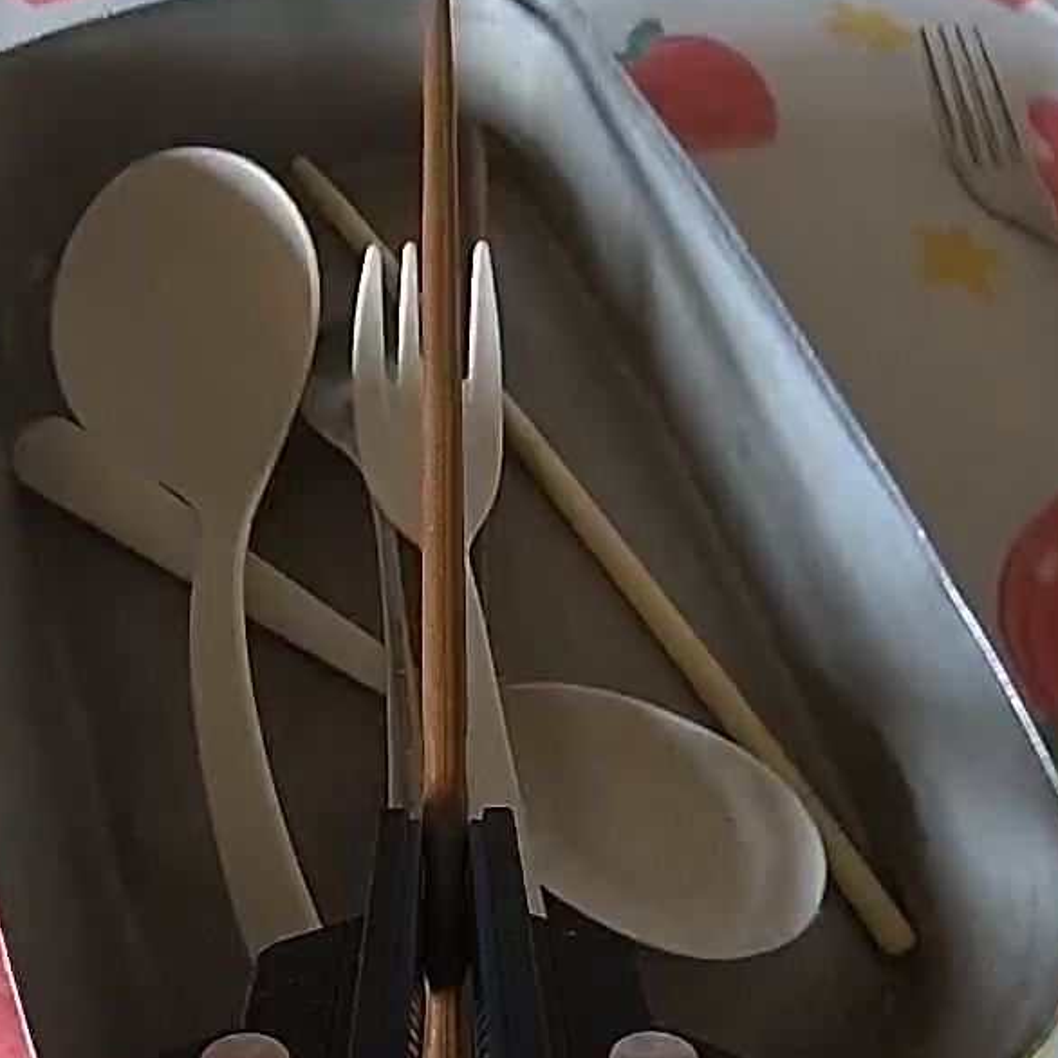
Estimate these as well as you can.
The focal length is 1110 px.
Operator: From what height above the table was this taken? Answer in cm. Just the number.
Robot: 17.0
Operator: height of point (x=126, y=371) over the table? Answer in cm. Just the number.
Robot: 1.6
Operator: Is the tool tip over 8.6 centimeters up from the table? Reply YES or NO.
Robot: NO
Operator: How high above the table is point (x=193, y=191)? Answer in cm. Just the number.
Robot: 3.4
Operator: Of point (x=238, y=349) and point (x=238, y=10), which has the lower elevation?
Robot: point (x=238, y=349)
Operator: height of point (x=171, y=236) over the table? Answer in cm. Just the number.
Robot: 2.9
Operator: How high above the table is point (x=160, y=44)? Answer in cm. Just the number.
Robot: 4.7
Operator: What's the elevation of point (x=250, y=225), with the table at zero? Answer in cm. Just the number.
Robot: 3.3
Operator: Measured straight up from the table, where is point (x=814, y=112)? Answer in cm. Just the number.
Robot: 0.0
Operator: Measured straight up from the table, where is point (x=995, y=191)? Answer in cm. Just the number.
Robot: 0.0
